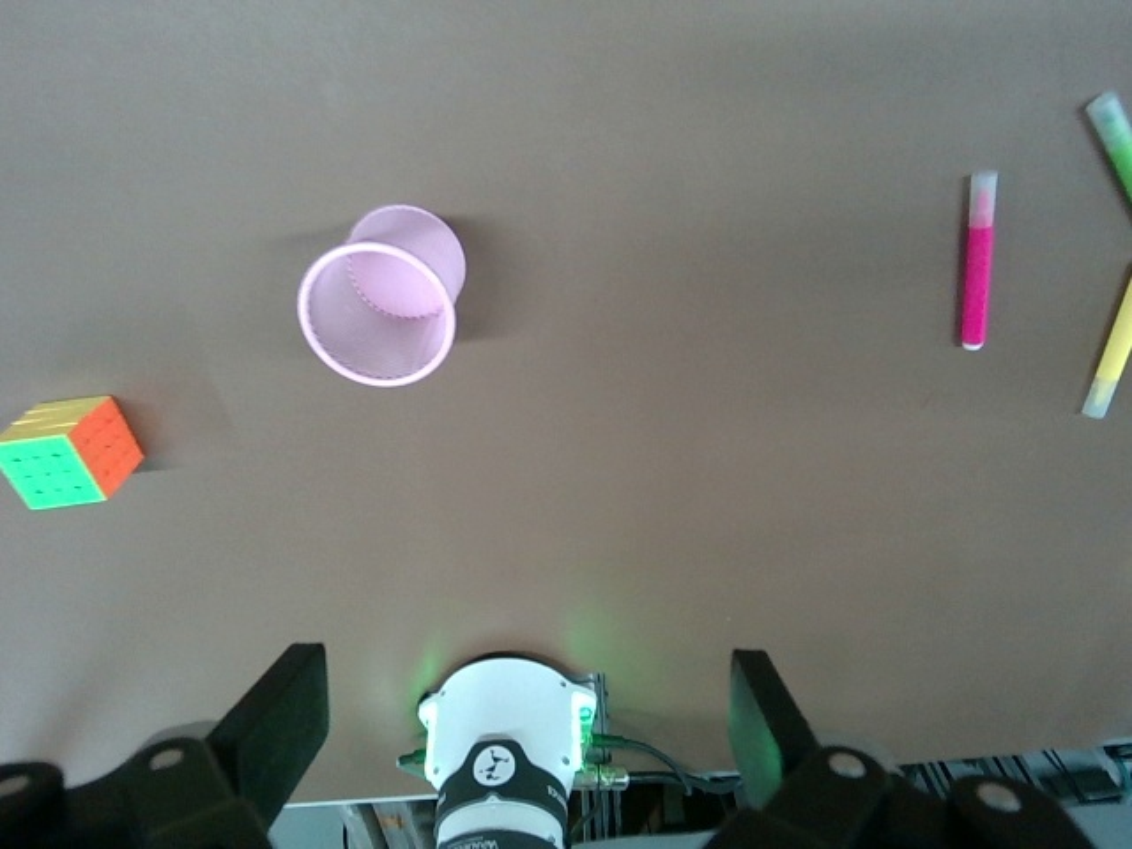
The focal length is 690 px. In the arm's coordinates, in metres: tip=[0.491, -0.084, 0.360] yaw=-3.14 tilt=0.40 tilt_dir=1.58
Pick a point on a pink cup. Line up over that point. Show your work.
Pink cup: at (375, 319)
Spot straight below the gripper: (551, 276)
Offset right in the picture ≈ -0.124 m
Offset up in the picture ≈ -0.022 m
Picture right, in the arm's axes = (cos(yaw), sin(yaw)) = (cos(-3.14), sin(-3.14)) = (-1.000, -0.002)
Picture up, in the arm's axes = (-sin(yaw), cos(yaw)) = (0.002, -1.000)
Move = offset right × picture right + offset up × picture up = -0.124 × (-1.000, -0.002) + (-0.022) × (0.002, -1.000) = (0.124, 0.022) m
New position = tip + move = (0.491, -0.084) + (0.124, 0.022) = (0.615, -0.062) m
Length of the move = √(0.124² + 0.022²) = 0.126 m
Lined up before moving (within 0.02 m)? 0.126 ≥ 0.02, so no
